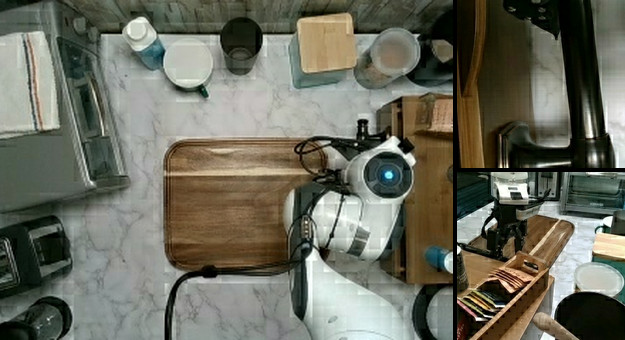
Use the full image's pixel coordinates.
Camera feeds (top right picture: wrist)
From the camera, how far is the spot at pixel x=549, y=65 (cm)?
22 cm.
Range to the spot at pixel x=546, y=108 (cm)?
22 cm.
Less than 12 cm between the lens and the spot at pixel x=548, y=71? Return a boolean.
False
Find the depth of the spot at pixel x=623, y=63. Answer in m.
0.20 m.
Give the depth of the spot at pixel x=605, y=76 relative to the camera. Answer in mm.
205 mm.
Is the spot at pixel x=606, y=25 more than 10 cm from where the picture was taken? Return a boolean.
True
